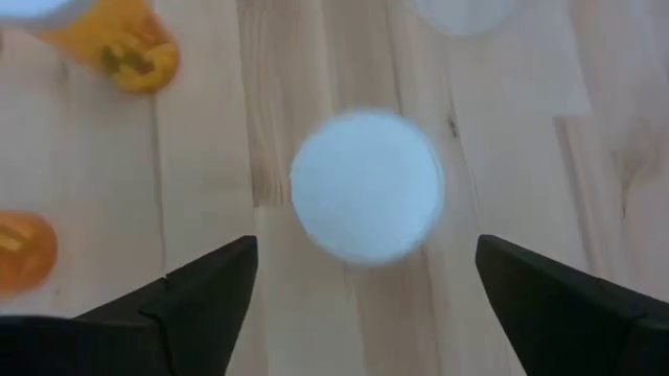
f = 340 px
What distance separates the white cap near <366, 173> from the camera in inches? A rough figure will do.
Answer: 4 inches
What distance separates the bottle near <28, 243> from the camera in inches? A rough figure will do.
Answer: 6 inches
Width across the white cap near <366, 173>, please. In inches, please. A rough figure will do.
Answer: 2 inches
